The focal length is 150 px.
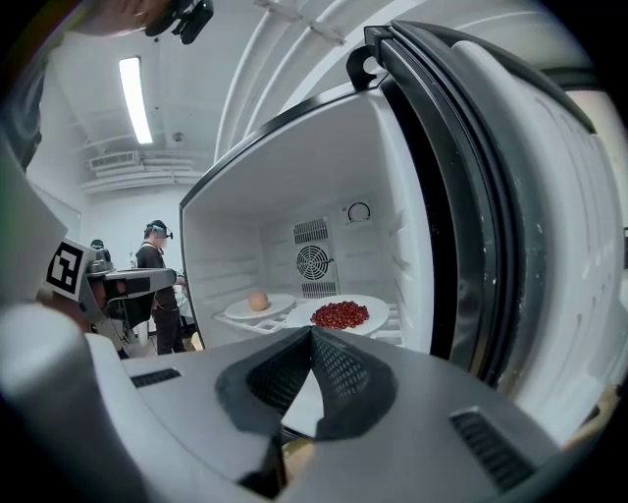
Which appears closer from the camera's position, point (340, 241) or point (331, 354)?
point (331, 354)

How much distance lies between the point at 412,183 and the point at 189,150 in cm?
332.3

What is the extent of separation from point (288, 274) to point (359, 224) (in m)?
0.216

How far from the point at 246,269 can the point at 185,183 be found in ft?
9.455

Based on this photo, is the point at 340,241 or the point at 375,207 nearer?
the point at 375,207

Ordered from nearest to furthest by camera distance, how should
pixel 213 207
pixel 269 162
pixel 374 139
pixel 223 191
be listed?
pixel 374 139 < pixel 269 162 < pixel 223 191 < pixel 213 207

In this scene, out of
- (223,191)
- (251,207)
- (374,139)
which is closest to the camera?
(374,139)

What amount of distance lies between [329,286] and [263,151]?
0.941 ft

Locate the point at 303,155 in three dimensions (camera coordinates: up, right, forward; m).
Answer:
(0.119, -0.011, 0.160)

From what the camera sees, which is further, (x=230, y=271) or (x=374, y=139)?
(x=230, y=271)

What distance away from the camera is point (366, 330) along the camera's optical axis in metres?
0.153

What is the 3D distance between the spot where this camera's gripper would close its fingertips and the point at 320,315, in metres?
0.116

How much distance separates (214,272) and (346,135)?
35.0 centimetres

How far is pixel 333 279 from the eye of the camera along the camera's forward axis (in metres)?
0.330

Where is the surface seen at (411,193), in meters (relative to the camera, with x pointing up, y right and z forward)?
(0.041, 0.066, 0.085)

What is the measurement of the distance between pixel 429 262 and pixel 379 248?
20.8cm

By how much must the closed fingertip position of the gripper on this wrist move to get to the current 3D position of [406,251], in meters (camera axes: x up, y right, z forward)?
(0.055, 0.082, 0.001)

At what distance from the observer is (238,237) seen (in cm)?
36.5

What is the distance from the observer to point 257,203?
0.286 metres

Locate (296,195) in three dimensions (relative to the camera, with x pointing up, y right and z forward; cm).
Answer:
(11.5, -3.2, 28.0)

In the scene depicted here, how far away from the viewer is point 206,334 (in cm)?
25.6

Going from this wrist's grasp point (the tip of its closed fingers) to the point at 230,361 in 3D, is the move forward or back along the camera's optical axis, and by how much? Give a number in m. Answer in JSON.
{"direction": "back", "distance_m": 0.051}

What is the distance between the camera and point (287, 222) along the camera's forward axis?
1.240 ft

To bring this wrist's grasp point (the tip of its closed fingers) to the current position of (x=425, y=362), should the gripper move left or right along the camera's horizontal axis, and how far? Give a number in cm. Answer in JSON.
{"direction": "right", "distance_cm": 6.1}

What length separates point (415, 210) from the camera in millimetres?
85

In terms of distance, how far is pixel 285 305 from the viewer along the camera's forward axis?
0.938 ft

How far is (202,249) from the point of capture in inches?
10.93
